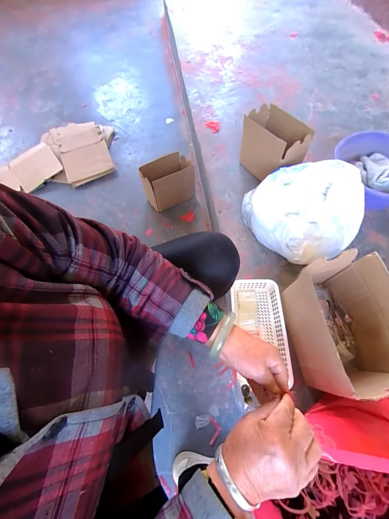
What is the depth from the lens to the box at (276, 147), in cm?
74.1
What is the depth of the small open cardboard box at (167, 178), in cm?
95.2
